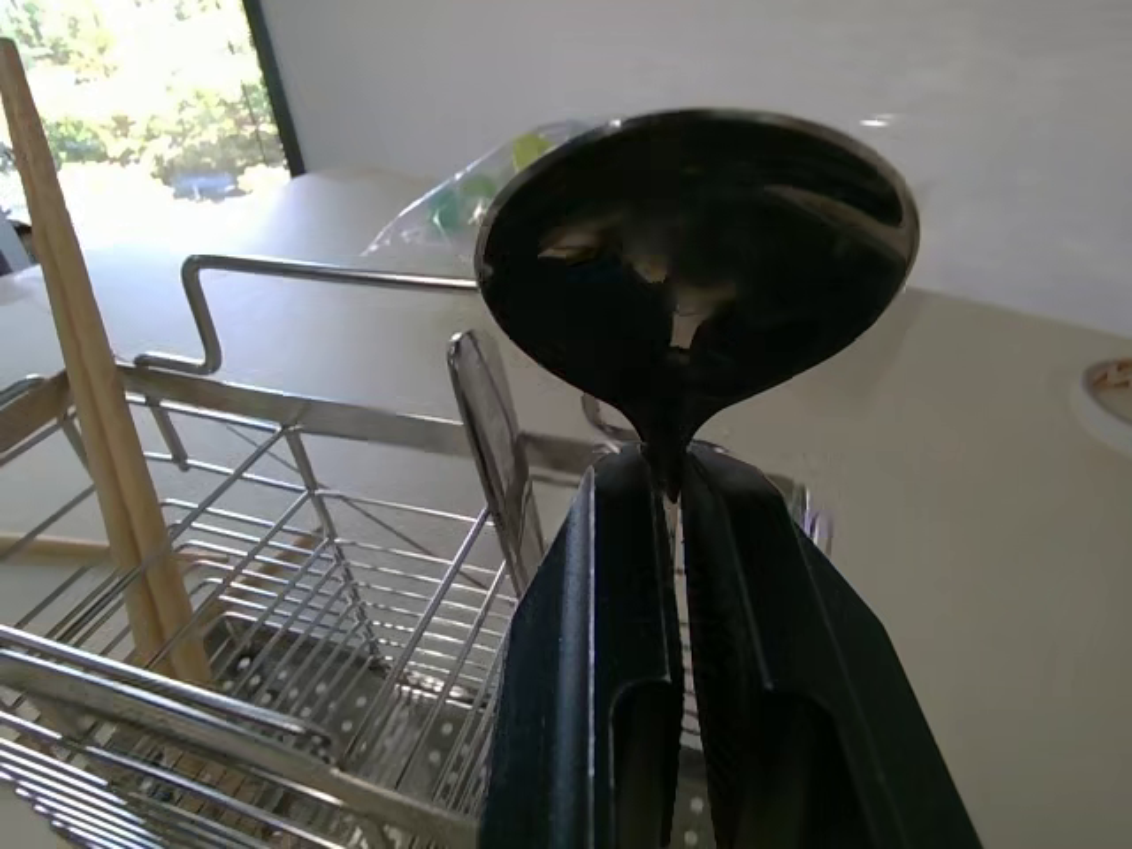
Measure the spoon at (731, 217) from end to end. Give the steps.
Physical span: about 4.5 cm
Opposite edges: (553, 374), (831, 130)
Span in pixels = sqrt((831 - 553)^2 + (374 - 130)^2) = 370 px
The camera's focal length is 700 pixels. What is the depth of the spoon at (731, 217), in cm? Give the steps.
Distance = focal length * physical span / span in pixels = 700 * 4.5 / 370 = 8.5 cm
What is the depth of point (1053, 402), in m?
0.398
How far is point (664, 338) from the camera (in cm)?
9.2
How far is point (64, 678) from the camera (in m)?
0.126
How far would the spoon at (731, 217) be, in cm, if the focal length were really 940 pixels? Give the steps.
Distance = focal length * physical span / span in pixels = 940 * 4.5 / 370 = 11.4 cm
